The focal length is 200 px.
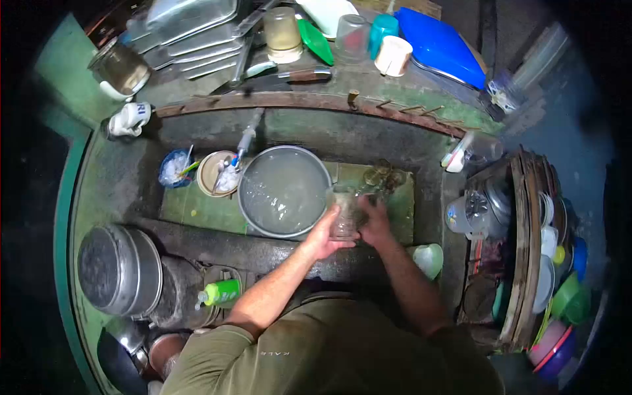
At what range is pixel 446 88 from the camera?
408 millimetres

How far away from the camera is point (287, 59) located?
1.298 feet

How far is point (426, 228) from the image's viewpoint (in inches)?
31.59

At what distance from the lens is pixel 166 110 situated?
0.544m

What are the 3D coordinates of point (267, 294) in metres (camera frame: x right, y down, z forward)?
(-0.088, 0.175, 0.379)

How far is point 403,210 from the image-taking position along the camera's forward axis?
946 millimetres

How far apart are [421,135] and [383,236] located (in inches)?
18.14

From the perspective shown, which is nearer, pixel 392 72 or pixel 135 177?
pixel 392 72

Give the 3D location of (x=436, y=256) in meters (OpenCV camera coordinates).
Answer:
(0.460, 0.177, 0.622)

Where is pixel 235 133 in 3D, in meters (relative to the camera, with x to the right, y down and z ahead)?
(-0.307, -0.305, 0.749)

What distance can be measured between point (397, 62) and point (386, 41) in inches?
2.42

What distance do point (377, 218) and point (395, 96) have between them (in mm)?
348

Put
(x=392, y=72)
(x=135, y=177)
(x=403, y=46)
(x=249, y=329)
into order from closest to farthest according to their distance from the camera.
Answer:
(x=249, y=329) < (x=403, y=46) < (x=392, y=72) < (x=135, y=177)

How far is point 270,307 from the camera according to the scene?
0.374 m

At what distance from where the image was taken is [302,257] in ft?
1.472

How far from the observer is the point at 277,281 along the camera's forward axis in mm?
407

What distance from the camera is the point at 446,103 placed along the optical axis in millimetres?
433

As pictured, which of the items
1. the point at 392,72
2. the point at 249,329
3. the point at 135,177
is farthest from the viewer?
the point at 135,177

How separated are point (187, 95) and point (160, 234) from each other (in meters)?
0.599

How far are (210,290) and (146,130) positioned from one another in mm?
866

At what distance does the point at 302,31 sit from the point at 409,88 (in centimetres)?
31.0
